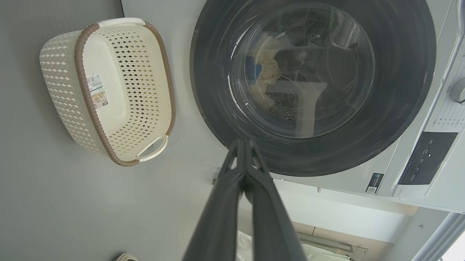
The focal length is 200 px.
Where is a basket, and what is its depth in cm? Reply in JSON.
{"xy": [104, 64], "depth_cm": 50.1}
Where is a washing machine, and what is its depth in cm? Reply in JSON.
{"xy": [331, 43], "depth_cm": 42.0}
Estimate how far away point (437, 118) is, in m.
0.404
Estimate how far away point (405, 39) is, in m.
0.348
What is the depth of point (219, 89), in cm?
49.6
